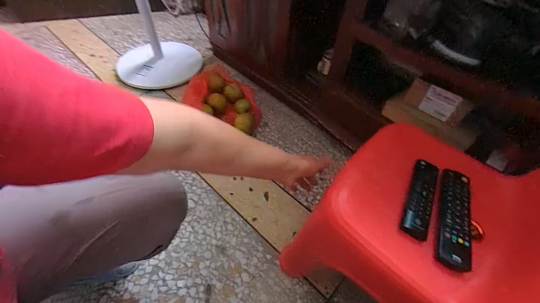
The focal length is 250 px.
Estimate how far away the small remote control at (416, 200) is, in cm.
45.6
